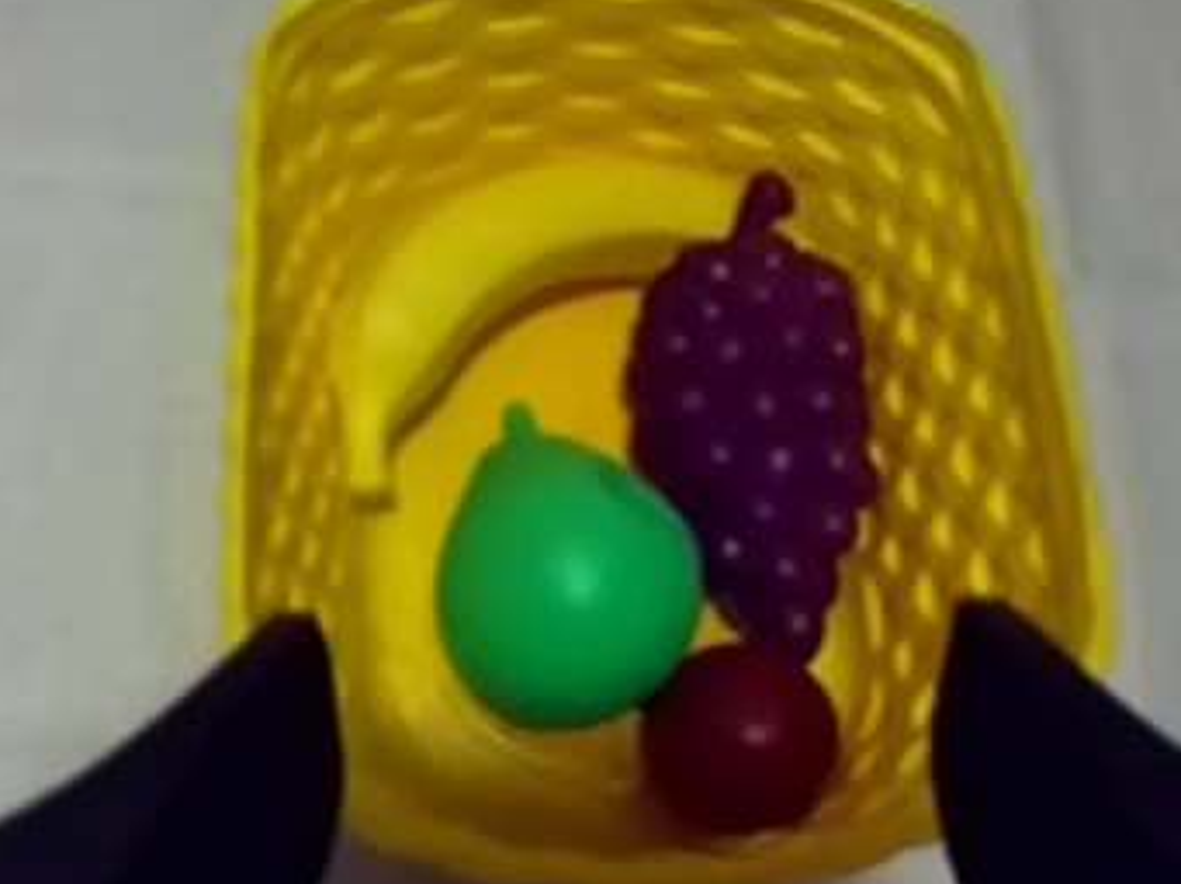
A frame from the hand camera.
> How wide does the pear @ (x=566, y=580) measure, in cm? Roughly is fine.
6 cm
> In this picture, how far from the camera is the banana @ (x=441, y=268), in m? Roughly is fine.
0.34 m
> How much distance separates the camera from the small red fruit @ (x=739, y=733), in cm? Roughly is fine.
30 cm
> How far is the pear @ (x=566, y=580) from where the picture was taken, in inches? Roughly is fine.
11 in
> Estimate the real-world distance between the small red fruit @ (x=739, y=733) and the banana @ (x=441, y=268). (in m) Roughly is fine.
0.14 m
